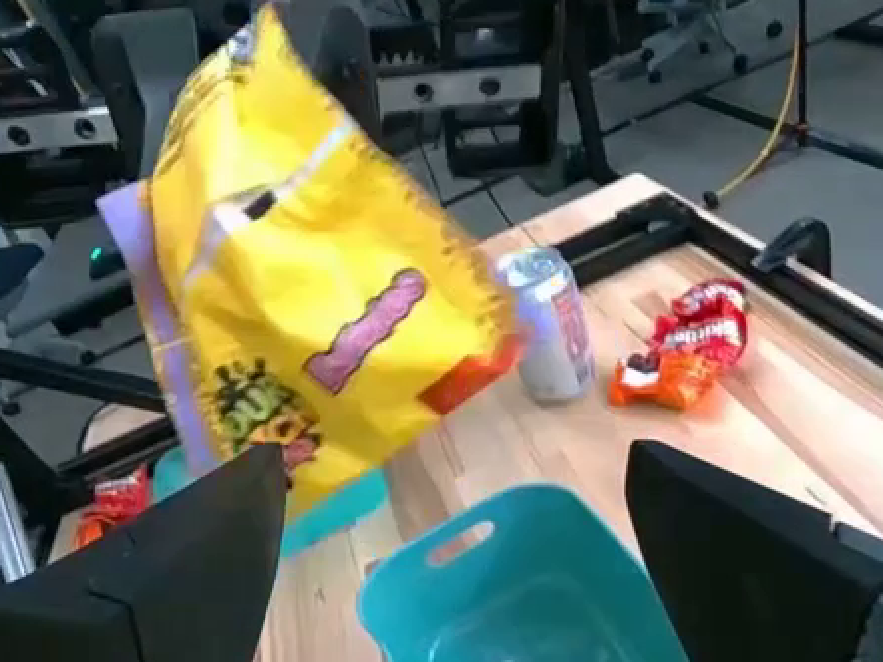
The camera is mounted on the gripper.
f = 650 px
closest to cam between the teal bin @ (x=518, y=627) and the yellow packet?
The yellow packet.
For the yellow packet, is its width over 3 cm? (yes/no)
Yes.
